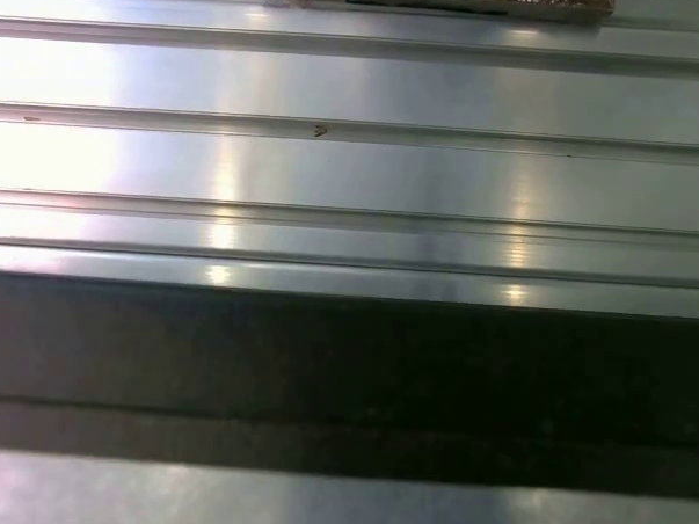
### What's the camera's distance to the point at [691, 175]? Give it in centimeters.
21.4 cm

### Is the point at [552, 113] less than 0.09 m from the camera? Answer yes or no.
no

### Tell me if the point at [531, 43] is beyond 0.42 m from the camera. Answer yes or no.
no

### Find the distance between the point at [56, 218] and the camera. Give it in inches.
8.1 in

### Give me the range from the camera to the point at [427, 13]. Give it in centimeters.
21.5 cm

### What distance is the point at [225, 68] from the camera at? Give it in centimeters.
21.4 cm

